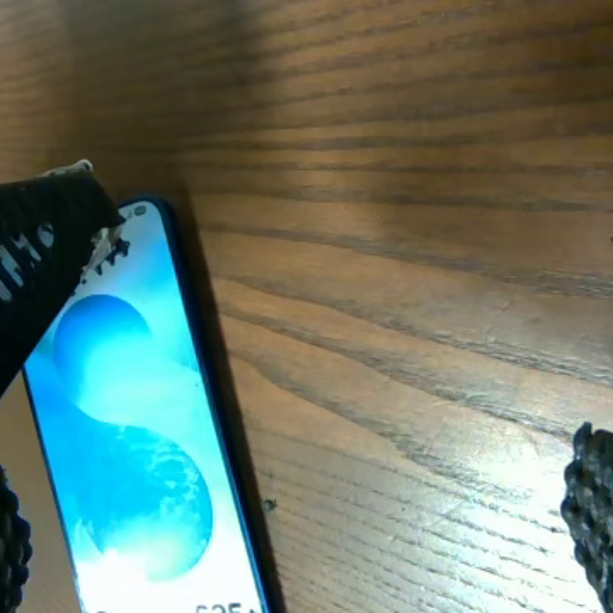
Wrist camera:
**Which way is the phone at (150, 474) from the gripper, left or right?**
Left.

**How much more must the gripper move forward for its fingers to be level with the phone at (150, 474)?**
3.4 in.

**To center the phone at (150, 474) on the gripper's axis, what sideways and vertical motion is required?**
1.8 in left; 2.8 in down.

